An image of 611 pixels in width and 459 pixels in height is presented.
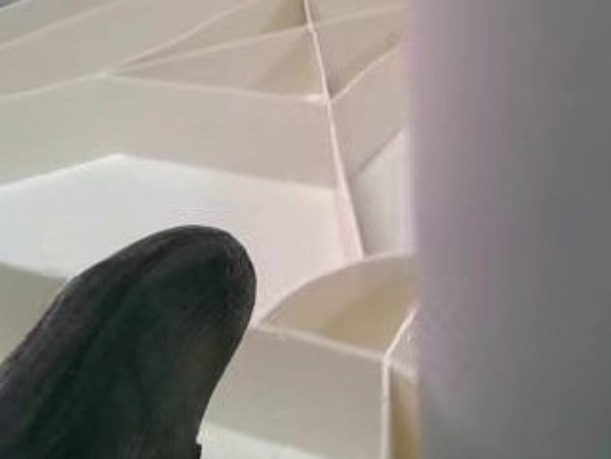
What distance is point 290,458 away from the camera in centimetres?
14.8

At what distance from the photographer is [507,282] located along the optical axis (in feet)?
0.18

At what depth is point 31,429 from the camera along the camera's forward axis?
0.06 meters

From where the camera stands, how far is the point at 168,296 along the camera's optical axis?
0.262ft

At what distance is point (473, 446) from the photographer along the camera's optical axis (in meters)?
0.06

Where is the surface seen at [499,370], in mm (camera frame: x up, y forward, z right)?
(-10, 57, 14)

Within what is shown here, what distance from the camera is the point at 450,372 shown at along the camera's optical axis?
6.0cm

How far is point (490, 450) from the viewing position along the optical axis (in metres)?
0.06

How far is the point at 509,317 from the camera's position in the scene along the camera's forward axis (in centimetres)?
5.4

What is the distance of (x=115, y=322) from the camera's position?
7.3 cm
